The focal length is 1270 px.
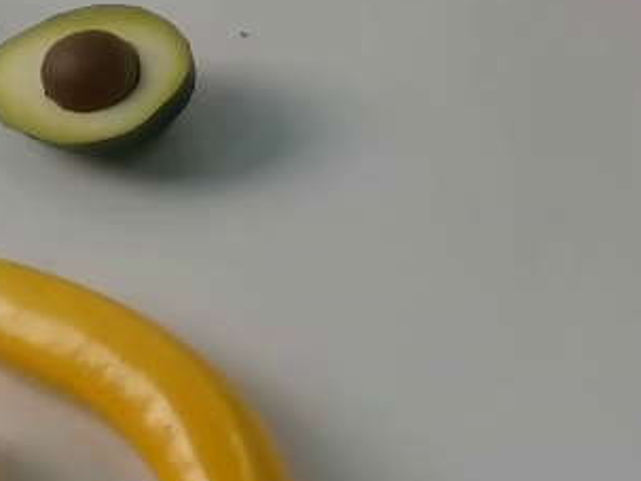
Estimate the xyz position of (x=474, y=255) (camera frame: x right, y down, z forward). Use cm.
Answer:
(5.6, 0.5, 46.2)

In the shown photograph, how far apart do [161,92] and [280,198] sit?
6.0 centimetres

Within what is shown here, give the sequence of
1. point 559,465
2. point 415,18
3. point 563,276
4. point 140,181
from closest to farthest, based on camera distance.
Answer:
1. point 559,465
2. point 563,276
3. point 140,181
4. point 415,18

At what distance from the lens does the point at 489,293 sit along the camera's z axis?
451 mm

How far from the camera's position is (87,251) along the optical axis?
47.6 cm

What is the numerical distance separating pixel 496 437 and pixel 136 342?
0.119 metres

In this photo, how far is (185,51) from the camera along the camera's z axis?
1.593 ft

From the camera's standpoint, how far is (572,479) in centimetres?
40.4

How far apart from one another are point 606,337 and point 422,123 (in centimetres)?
12.0

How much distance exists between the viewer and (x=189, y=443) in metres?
0.377

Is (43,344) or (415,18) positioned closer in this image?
(43,344)

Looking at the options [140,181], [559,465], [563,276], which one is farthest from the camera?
[140,181]

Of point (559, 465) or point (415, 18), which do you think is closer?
point (559, 465)

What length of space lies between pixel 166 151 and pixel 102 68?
4.5cm

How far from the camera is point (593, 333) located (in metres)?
0.437

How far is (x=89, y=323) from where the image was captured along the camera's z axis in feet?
1.353

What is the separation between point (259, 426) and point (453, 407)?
0.233ft

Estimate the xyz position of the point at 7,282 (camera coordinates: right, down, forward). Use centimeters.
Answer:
(-10.4, 1.4, 42.9)

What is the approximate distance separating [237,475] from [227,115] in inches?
7.42

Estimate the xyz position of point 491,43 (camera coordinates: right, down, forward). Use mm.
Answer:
(72, -83, 532)

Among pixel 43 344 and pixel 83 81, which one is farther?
pixel 83 81

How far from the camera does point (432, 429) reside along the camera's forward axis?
0.418 metres

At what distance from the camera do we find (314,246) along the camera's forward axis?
0.469m
